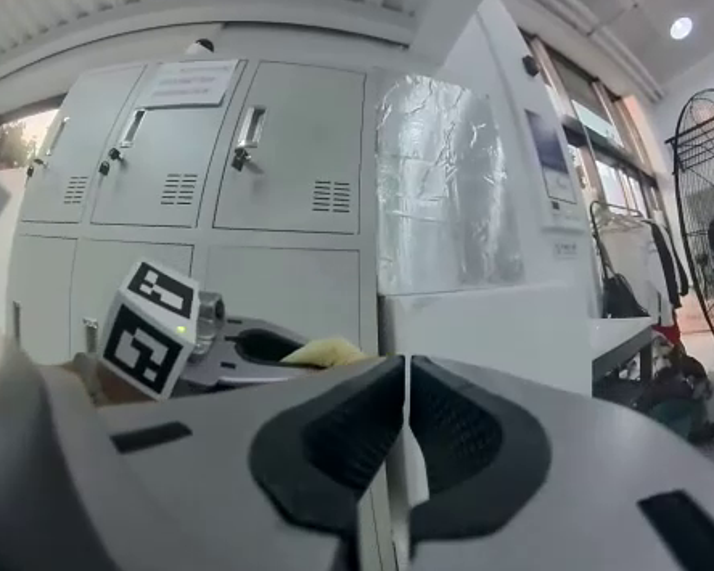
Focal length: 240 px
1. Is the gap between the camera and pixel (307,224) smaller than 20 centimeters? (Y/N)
N.
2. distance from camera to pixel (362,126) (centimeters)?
It's roughly 45.4 centimeters from the lens.
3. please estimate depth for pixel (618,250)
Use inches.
The depth is 39.5 inches.
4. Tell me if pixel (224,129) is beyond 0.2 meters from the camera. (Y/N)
Y.
